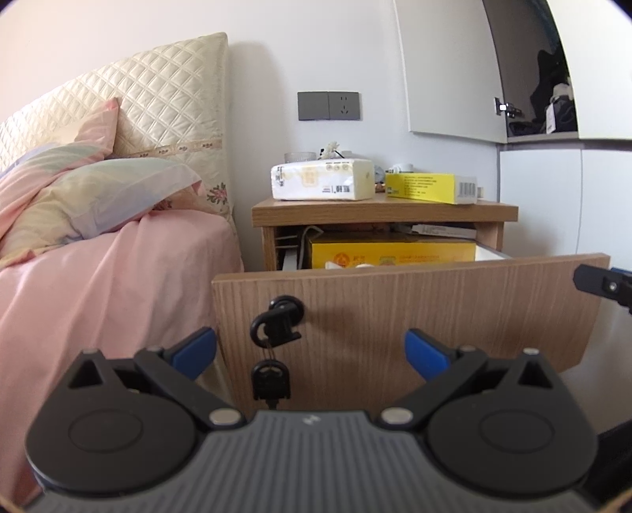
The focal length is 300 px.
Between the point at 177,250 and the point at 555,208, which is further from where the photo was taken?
the point at 555,208

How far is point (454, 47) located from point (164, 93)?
85.2 centimetres

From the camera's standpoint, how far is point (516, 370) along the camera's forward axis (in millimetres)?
69

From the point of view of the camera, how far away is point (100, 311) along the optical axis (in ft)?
0.630

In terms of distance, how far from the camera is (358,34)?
26.14 inches

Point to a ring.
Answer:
[275,328]

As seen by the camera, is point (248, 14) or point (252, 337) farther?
point (248, 14)

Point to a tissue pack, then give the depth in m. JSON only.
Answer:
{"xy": [322, 180], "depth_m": 0.389}

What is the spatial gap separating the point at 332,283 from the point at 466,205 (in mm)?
286

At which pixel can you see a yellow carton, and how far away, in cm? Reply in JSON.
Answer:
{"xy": [431, 188], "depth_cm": 38.3}

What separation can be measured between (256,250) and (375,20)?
2.642 feet

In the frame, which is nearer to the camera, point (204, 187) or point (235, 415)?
point (235, 415)

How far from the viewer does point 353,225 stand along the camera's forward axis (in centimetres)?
44.9

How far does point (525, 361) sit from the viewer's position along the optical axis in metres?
0.073

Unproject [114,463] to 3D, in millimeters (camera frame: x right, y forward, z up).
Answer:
(-39, 36, -39)

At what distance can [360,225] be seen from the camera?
1.488 ft

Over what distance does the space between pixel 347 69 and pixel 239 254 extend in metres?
0.594

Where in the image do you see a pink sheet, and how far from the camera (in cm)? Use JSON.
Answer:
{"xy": [99, 284], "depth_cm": 20.6}

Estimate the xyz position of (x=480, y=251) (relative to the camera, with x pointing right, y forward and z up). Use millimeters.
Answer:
(268, 417, 17)

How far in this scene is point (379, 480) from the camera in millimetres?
41

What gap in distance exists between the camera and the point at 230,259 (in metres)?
0.560

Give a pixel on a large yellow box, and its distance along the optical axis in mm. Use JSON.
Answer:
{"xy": [391, 253], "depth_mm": 411}
